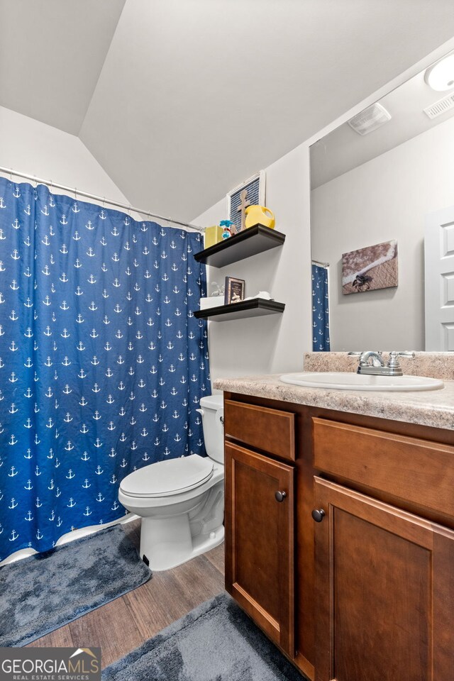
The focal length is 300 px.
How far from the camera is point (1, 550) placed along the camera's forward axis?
1.47 metres

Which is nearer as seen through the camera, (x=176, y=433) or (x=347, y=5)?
(x=347, y=5)

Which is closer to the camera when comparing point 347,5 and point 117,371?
point 347,5

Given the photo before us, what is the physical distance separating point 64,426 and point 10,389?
0.33 m

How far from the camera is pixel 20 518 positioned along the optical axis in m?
1.53

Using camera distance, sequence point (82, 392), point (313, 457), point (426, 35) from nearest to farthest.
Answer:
1. point (313, 457)
2. point (426, 35)
3. point (82, 392)

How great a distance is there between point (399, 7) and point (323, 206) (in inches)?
25.5

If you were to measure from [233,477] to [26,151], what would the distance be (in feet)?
7.82

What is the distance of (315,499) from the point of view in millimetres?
812

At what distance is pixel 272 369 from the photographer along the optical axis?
166cm

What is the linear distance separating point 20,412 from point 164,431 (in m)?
0.81

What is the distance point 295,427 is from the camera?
0.89 metres

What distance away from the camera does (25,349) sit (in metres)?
1.55

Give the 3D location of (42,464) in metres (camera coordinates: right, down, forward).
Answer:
(-0.96, 0.65, 1.56)

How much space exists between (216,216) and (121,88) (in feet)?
2.82

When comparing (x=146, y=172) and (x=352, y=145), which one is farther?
(x=146, y=172)

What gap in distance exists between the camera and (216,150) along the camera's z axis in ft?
5.78

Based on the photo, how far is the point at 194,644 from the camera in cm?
108

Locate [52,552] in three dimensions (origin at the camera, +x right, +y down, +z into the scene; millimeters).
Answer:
(-922, 1122, 1590)

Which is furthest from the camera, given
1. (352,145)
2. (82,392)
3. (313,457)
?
(82,392)

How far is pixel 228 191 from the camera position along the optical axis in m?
1.94

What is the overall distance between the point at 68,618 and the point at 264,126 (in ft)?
7.74

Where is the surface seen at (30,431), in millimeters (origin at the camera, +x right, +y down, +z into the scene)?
(-1011, 470, 1547)
